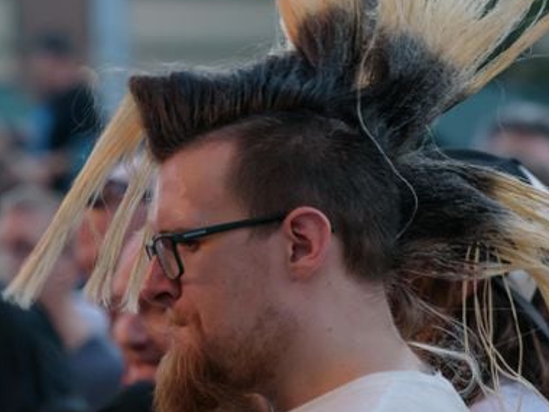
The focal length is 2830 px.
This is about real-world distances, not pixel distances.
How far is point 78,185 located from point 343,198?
0.59 m

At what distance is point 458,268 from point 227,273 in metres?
0.47

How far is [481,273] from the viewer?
4094mm

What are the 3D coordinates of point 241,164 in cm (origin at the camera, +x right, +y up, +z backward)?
(-4, 6, -376)

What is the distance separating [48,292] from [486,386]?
5691mm

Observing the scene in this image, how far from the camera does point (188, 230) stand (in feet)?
12.3

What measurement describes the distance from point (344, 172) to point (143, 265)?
52 cm

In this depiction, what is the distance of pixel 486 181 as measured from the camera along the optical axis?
13.4 feet

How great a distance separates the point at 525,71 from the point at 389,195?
2956cm

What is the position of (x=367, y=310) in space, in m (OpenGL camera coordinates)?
(0.12, -0.14, -3.73)

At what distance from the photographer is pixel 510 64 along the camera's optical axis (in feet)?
13.7

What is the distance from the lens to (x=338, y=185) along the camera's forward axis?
12.3 ft

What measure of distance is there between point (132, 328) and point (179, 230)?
9.23 feet

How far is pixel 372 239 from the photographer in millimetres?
3767

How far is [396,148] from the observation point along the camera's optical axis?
393 cm

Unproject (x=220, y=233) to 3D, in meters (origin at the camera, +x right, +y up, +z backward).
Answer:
(-0.07, -0.04, -3.73)

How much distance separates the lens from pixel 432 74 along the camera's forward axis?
4.00 m

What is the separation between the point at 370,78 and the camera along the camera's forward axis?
13.0 ft
